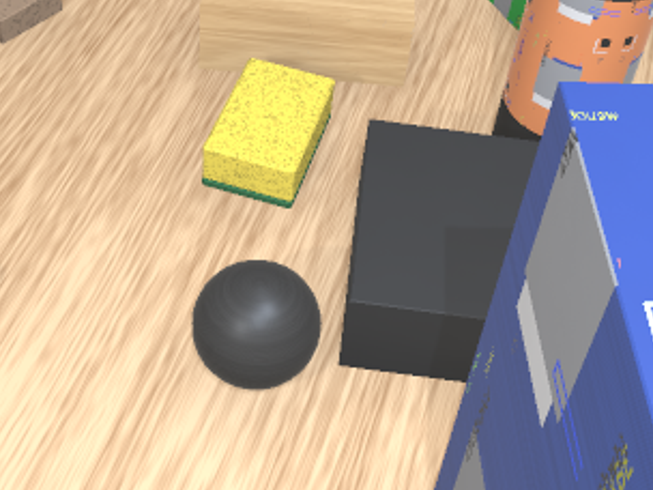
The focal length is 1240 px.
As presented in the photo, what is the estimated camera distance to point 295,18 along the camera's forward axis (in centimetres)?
80.7

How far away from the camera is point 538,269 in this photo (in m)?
0.44

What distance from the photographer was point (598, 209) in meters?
0.38

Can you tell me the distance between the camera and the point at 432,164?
71.9 cm

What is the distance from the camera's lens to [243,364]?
2.079 feet
